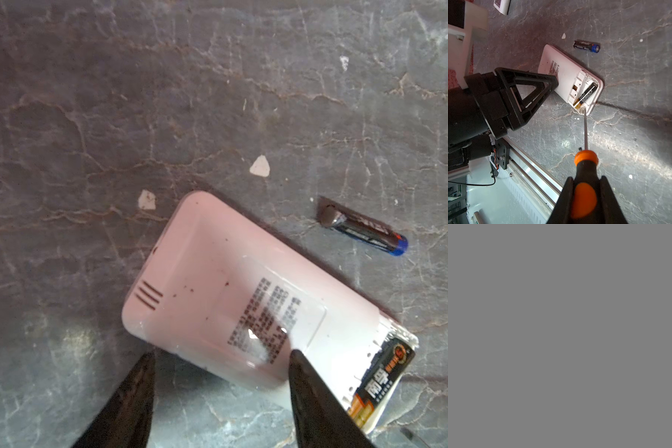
Out of the screwdriver near (585, 156) and the spot at (576, 143), the one further from the camera is the spot at (576, 143).
Out of the seated battery near (587, 93) and the spot at (449, 83), the one further from the camera is the spot at (449, 83).
Out of the spot at (540, 6) and the spot at (607, 91), the one further from the camera is the spot at (540, 6).
Out of the spot at (459, 161) and the spot at (496, 170), the one further from the camera is the spot at (496, 170).
The spot at (622, 117) has a depth from the camera of 0.149 meters.
distance from the spot at (622, 117) to the screwdriver near (585, 156) is roughly 0.082 meters
